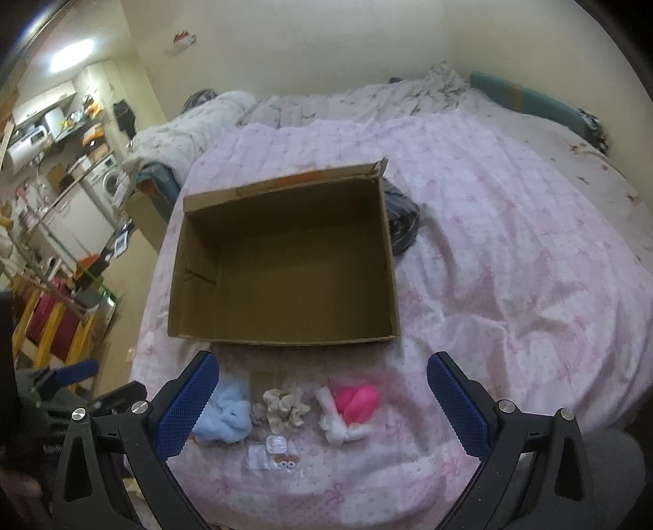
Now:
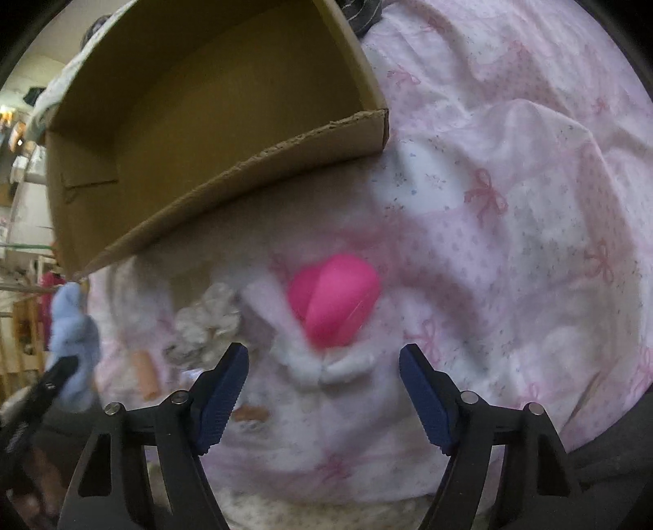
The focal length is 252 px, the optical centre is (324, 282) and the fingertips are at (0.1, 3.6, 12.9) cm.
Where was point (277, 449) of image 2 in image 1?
[300, 480]
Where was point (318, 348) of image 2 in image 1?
[346, 423]
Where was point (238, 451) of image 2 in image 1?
[271, 480]
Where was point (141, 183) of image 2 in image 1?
[238, 300]
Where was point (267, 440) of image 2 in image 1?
[295, 474]
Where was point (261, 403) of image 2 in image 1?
[298, 453]
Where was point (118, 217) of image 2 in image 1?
[210, 311]
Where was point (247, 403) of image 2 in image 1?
[288, 452]
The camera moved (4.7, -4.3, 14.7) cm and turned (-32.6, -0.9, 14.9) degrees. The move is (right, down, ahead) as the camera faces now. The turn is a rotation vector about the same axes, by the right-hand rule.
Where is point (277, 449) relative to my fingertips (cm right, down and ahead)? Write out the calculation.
In image 1: (300, 480)
Lens distortion: too large to triangulate
Estimated depth ≈ 13.5 cm
Right of the camera ≈ -3.1 cm
Down from the camera ≈ 10.9 cm
From the fingertips = (right, down, depth) - fingertips = (-3.1, 10.9, 13.5) - (0.1, 3.6, 12.9) = (-3.2, 7.3, 0.6) cm
Would the fingertips close on that exact spot? no
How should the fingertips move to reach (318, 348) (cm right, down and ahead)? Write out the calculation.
In image 1: (346, 423)
Lens distortion: too large to triangulate
Estimated depth ≈ 11.8 cm
Right of the camera = (x - centre x) · depth / focal length = (318 - 324) · 11.8 / 252 = -0.3 cm
Down from the camera = (y - centre y) · depth / focal length = (348 - 282) · 11.8 / 252 = 3.1 cm
From the fingertips = (right, down, depth) - fingertips = (-0.3, 3.1, 11.8) - (0.1, 3.6, 12.9) = (-0.4, -0.5, -1.1) cm
Would the fingertips close on that exact spot? yes
